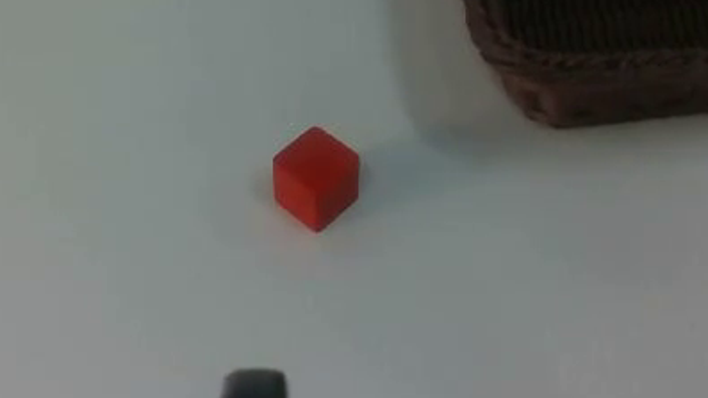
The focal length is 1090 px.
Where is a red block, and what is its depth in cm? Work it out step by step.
Pixel: (318, 166)
Endpoints: (284, 208), (346, 146)
Size in pixels = √((346 - 284)² + (208 - 146)²) = 88 px
Actual size ≈ 3.9 cm
Depth = focal length · actual size / size in pixels = 1090 · 3.9 / 88 = 48.3 cm
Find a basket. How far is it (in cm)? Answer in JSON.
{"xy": [603, 29], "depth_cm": 54.9}
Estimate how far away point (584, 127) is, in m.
0.52
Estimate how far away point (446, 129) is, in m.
0.53
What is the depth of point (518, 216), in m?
0.49
